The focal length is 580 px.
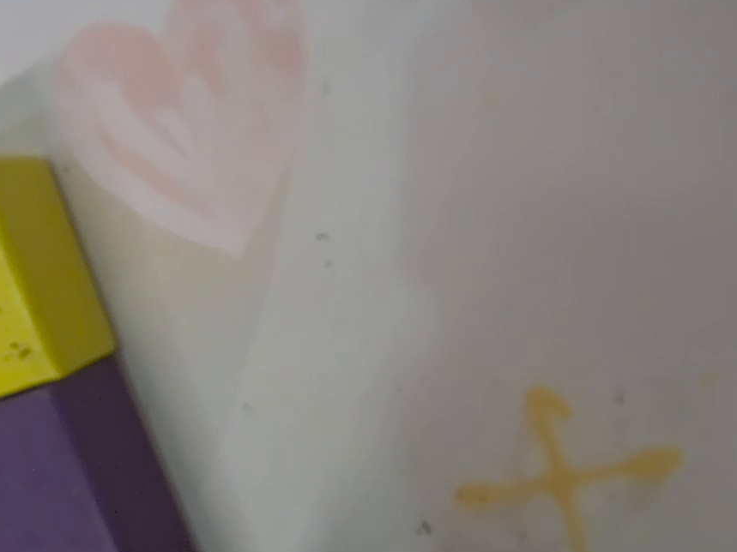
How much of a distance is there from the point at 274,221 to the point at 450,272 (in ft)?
0.078

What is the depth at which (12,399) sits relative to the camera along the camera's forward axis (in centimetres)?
7.5

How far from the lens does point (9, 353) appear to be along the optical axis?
7.4 cm

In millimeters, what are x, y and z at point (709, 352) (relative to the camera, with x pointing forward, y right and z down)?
(70, 38, 9)

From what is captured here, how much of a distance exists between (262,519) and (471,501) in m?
0.033

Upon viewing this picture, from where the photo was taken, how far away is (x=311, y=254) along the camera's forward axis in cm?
7.7

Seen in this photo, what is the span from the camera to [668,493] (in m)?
0.073

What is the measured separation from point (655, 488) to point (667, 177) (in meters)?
0.034

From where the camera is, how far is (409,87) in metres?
0.071

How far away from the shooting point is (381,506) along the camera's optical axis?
82mm

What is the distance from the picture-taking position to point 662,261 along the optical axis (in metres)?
0.069

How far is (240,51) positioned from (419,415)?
0.050 meters

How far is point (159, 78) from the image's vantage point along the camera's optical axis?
0.253 feet

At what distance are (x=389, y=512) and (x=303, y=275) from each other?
3.4 cm

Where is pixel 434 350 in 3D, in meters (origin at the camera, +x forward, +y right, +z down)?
(0.076, 0.008, 0.009)

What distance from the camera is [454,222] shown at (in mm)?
73

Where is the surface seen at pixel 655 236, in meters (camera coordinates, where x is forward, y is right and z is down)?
(0.069, 0.031, -0.004)
